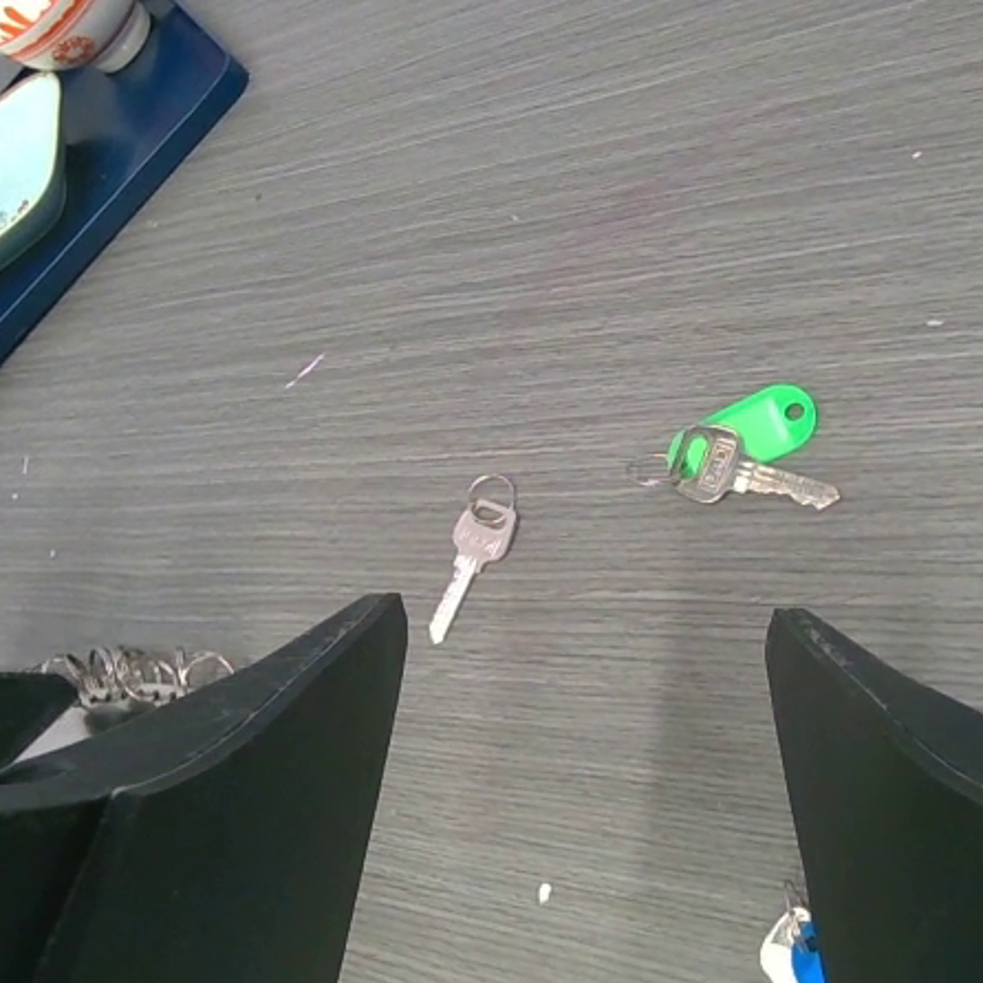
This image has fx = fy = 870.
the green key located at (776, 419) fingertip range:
139 mm
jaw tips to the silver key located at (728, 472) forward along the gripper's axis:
101 mm
